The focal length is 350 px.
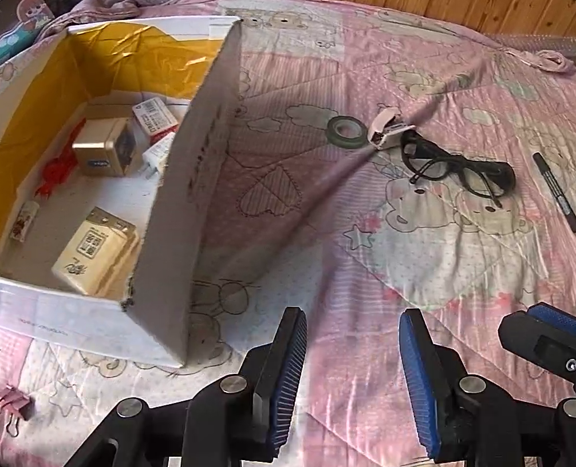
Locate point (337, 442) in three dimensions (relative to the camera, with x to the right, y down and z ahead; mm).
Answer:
(30, 151, 220)

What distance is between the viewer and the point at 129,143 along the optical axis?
34.4cm

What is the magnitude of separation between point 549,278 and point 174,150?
0.376m

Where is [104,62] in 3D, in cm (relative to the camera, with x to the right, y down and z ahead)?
(-23.4, -20.2, 35.1)

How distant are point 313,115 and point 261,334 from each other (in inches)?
10.74

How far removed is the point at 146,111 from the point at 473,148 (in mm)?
417

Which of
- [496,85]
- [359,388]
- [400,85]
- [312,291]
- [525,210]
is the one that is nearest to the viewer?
[359,388]

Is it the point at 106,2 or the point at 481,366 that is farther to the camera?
the point at 106,2

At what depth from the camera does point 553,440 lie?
0.052m

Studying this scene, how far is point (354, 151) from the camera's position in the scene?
383 mm

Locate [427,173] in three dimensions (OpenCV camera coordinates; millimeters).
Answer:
(157, -69, 373)

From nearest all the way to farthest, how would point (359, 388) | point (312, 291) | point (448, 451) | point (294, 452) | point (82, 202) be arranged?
point (448, 451) → point (294, 452) → point (359, 388) → point (312, 291) → point (82, 202)

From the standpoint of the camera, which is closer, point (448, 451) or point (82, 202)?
point (448, 451)

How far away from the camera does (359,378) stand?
24.6 centimetres

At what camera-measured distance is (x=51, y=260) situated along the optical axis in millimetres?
284

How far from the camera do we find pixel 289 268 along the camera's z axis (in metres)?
0.298

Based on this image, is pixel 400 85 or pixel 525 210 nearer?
pixel 525 210

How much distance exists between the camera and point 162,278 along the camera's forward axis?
0.192 meters

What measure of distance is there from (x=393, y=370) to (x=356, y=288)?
0.248ft

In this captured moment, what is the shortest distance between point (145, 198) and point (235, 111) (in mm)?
144

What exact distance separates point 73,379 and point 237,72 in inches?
13.04

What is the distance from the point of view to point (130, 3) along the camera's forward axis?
0.577 metres

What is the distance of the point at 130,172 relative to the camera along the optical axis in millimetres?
346
